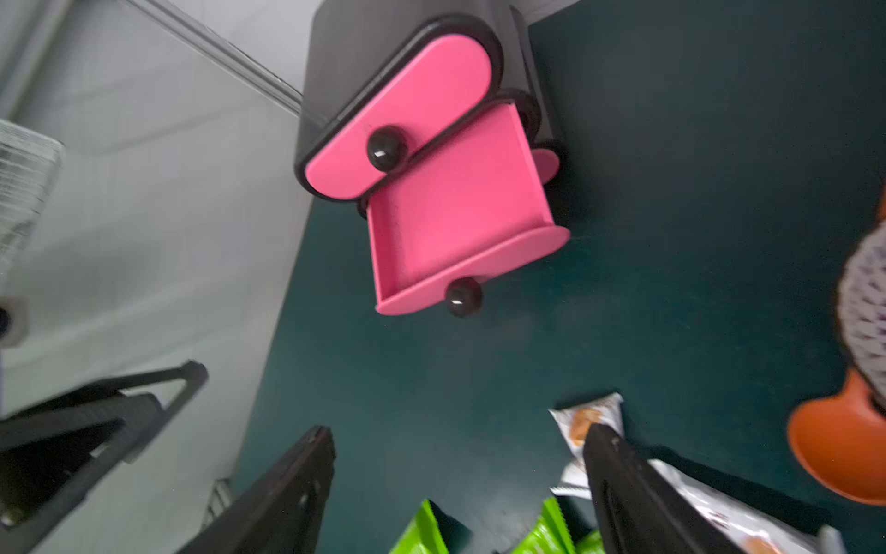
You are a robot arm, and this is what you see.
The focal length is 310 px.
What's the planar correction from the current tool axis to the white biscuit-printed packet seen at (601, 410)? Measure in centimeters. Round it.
11 cm right, 10 cm down
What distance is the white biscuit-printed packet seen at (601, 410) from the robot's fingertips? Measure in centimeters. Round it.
18 cm
